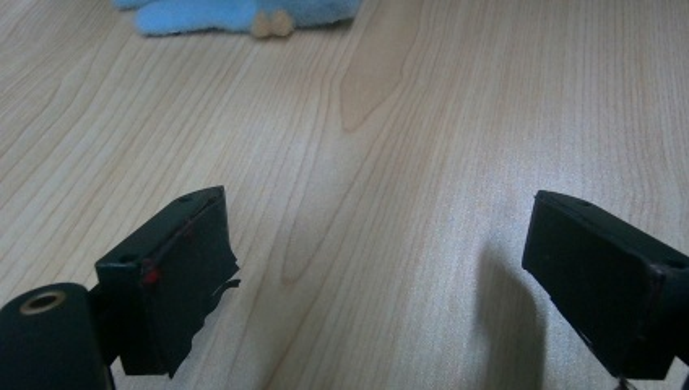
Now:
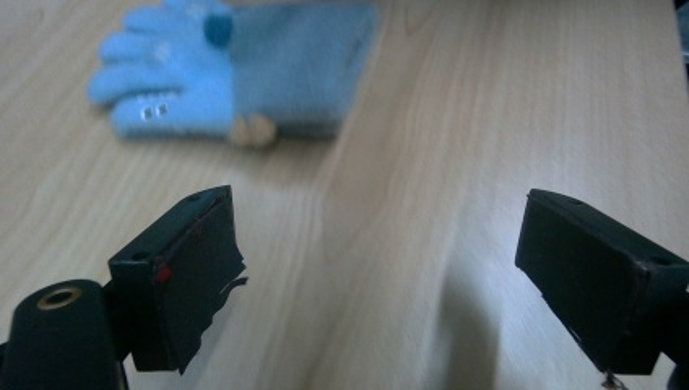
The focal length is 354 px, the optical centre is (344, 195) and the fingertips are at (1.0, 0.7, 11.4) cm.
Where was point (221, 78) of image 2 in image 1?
out of view
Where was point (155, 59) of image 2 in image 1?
out of view
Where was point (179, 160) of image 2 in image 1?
[200, 50]
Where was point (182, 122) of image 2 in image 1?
[203, 15]
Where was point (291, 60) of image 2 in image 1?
out of view
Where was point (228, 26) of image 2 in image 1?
out of view
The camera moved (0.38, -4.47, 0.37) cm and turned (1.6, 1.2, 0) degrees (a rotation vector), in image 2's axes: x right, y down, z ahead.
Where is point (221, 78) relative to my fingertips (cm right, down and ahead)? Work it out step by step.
Match in image 1: out of view, so can't triangulate
Depth by eye ≈ 15.4 cm
Right of the camera = (x - centre x) * depth / focal length = (221 - 344) * 15.4 / 354 = -5.4 cm
Down from the camera = (y - centre y) * depth / focal length = (78 - 195) * 15.4 / 354 = -5.1 cm
From the fingertips = (right, down, depth) - fingertips = (-5.4, -5.1, 15.4) - (1.0, 0.7, 11.4) = (-6.4, -5.8, 4.0) cm
Would the fingertips close on that exact spot? no
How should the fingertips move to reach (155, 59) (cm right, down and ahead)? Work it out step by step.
Match in image 1: out of view, so can't triangulate
Depth by eye ≈ 16.4 cm
Right of the camera ≈ -8.9 cm
Down from the camera ≈ -6.4 cm
From the fingertips = (right, down, depth) - fingertips = (-8.9, -6.4, 16.4) - (1.0, 0.7, 11.4) = (-9.9, -7.1, 5.0) cm
Would the fingertips close on that exact spot? no
